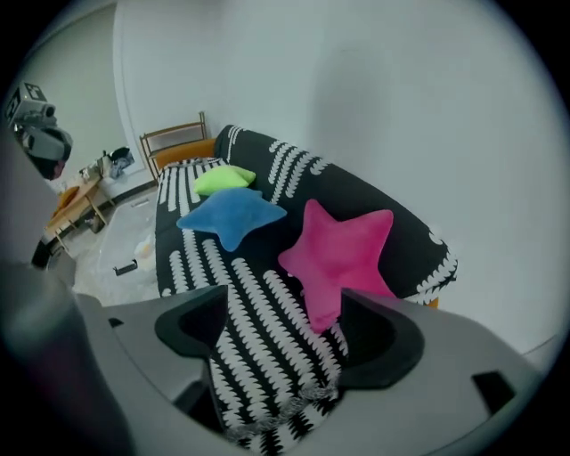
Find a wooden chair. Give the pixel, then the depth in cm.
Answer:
[178,139], 126.0 cm

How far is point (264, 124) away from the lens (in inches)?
25.20

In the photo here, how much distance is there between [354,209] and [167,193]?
0.96m

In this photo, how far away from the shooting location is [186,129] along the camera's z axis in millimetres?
1245

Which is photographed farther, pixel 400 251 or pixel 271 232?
pixel 271 232

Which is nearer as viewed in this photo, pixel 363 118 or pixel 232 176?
pixel 363 118

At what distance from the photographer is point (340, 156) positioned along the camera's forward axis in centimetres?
39.4

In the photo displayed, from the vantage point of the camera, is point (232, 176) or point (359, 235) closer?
point (359, 235)

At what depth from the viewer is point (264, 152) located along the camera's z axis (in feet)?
2.01

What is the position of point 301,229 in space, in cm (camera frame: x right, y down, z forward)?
(8.0, 2.2, 50.7)

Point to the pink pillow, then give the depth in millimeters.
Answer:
(343,248), 272 millimeters

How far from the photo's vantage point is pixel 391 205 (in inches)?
11.80

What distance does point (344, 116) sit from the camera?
0.32 m

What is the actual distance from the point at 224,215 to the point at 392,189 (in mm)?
492

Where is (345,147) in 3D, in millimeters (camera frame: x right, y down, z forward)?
(203, -239, 369)

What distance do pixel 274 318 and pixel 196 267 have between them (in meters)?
0.29

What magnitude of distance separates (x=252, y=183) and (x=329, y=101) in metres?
0.54

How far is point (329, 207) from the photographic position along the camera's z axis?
1.326 feet

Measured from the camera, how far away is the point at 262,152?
627 millimetres
